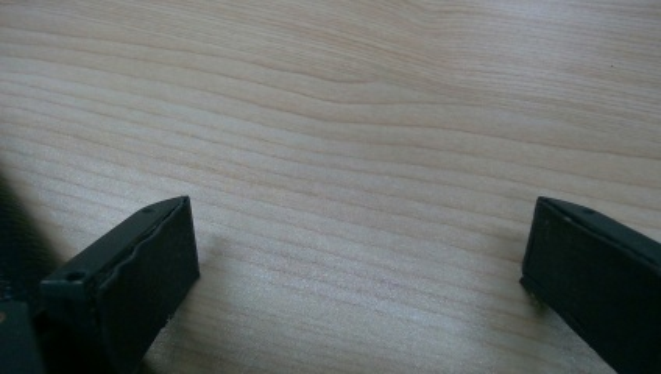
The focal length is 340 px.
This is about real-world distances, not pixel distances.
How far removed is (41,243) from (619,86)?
0.656 feet

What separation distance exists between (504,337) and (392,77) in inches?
3.63

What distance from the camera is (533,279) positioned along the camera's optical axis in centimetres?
8.5

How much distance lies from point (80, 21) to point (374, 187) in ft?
0.475

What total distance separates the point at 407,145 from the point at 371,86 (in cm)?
2.8

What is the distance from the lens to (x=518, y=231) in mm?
99

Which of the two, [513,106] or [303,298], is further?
[513,106]

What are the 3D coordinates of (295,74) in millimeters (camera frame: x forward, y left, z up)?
(128, 13, 43)

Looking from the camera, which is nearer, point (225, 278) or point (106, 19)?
point (225, 278)

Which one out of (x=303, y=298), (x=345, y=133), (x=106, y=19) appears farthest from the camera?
(x=106, y=19)

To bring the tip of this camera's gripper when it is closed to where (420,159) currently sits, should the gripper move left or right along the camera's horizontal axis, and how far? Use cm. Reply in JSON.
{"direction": "right", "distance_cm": 2.1}

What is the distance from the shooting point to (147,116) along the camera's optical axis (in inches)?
4.72

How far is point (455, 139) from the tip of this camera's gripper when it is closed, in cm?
4.0

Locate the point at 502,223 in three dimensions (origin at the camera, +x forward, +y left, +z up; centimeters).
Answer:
(10.0, -5.1, -1.1)

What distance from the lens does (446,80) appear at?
0.414ft

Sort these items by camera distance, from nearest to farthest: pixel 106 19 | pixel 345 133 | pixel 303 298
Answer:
pixel 303 298, pixel 345 133, pixel 106 19

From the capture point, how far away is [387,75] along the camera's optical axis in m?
0.127

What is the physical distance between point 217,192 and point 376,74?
72mm

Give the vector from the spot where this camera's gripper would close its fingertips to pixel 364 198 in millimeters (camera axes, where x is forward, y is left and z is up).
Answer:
(-8, -2, 3)

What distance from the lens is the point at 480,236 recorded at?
0.324 feet

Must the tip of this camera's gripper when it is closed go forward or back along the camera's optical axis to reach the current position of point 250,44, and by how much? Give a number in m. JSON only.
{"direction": "forward", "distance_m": 0.023}

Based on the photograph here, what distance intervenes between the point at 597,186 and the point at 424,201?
0.056 meters

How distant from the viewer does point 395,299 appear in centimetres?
9.1

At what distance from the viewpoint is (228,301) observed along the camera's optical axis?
0.299 feet

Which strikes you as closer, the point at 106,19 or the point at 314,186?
the point at 314,186

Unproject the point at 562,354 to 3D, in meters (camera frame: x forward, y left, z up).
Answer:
(0.085, -0.058, -0.042)

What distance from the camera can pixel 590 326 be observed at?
0.218ft
